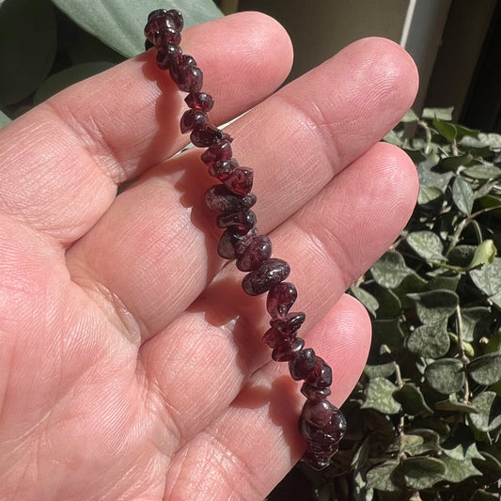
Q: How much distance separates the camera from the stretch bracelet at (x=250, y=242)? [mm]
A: Somewhere near 176 mm.
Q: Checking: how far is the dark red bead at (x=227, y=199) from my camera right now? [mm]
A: Estimated at 173 mm.
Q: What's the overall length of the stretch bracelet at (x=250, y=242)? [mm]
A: Approximately 85 mm.
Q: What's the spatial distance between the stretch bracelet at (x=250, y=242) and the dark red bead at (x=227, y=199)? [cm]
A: approx 0.9 cm
